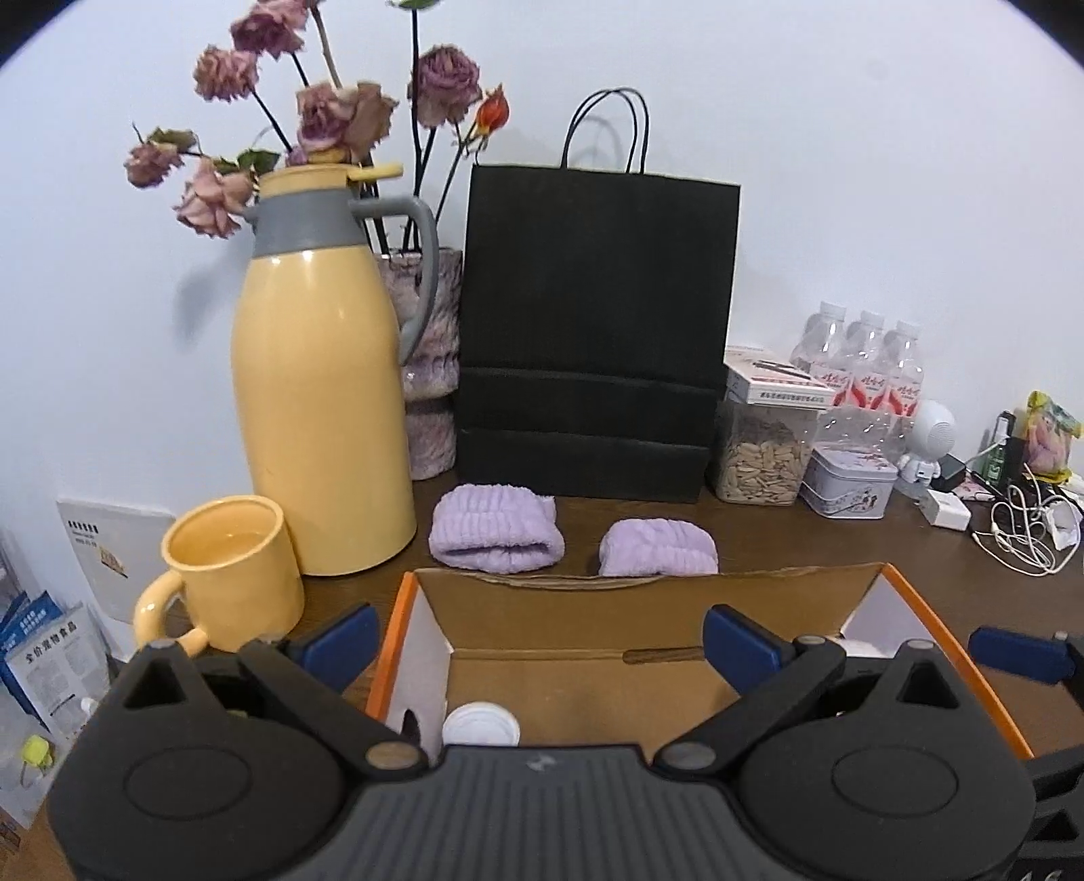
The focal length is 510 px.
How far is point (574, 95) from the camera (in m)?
0.43
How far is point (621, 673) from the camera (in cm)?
30.9
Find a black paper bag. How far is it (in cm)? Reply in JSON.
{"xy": [596, 307], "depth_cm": 44.5}
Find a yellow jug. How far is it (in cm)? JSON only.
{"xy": [322, 350], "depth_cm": 31.1}
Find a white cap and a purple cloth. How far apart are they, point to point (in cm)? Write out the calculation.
White cap: at (480, 723), depth ~ 25.2 cm
Purple cloth: at (502, 530), depth ~ 37.7 cm
Difference across the image ~ 9.6 cm
Depth difference = 37.7 - 25.2 = 12.5 cm
Straight-line distance = sqrt(difference across the image**2 + depth difference**2) = sqrt(9.6**2 + 12.5**2) = 15.8 cm
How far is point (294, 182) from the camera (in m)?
0.27
